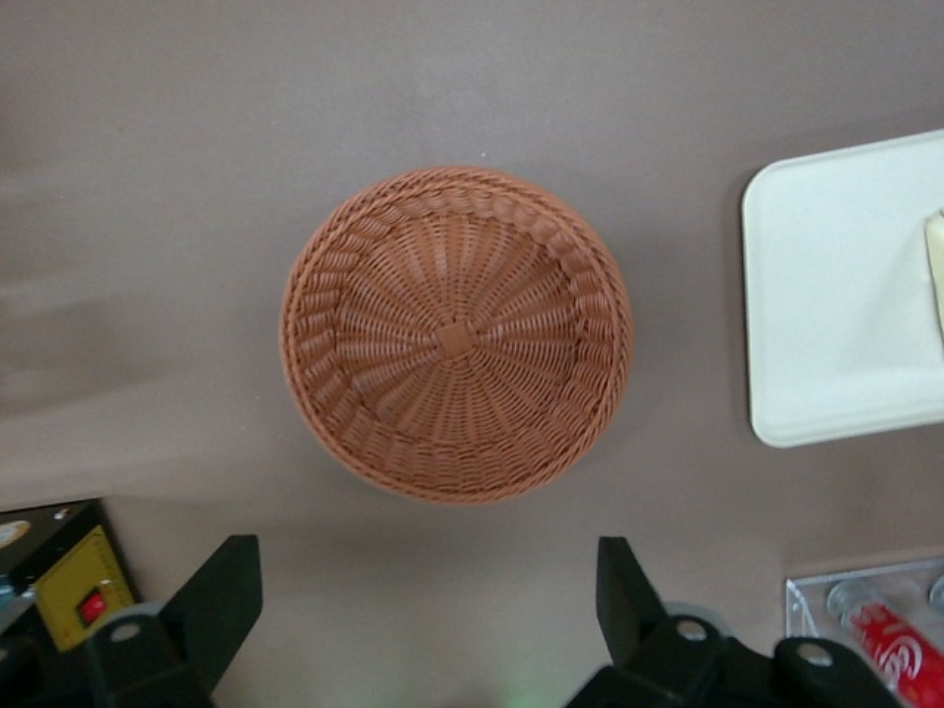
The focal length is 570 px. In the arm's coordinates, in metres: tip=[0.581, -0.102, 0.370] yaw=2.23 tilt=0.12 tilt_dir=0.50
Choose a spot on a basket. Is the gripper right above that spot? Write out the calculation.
Basket: at (457, 317)
Going straight down, the gripper lands at: (467, 308)
Offset right in the picture ≈ -0.008 m
Offset up in the picture ≈ -0.009 m
Picture right, in the arm's axes = (cos(yaw), sin(yaw)) = (cos(2.23), sin(2.23)) = (-0.612, 0.790)
Picture up, in the arm's axes = (-sin(yaw), cos(yaw)) = (-0.790, -0.612)
Move = offset right × picture right + offset up × picture up = -0.008 × (-0.612, 0.790) + (-0.009) × (-0.790, -0.612) = (0.012, -0.001) m
Goal = tip + move = (0.581, -0.102) + (0.012, -0.001) = (0.593, -0.103) m
Length of the move = √(0.012² + (-0.001)²) = 0.012 m
Lined up (within 0.02 m)? 0.012 < 0.02, so yes
